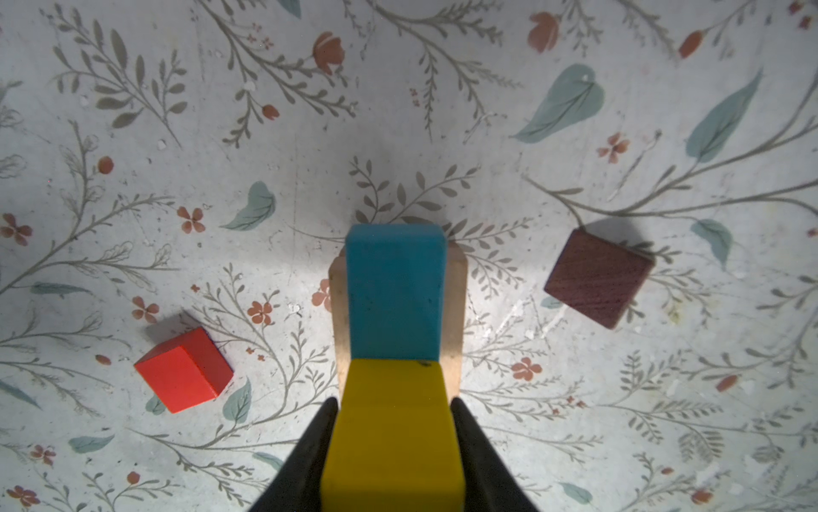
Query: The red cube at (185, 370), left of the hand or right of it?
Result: left
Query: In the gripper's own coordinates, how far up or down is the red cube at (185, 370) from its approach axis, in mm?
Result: 20 mm down
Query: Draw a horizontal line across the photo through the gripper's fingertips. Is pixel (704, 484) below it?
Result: yes
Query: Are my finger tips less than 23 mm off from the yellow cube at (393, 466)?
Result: no
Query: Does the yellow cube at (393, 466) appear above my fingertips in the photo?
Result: no
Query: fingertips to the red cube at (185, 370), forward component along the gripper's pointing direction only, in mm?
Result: 36 mm
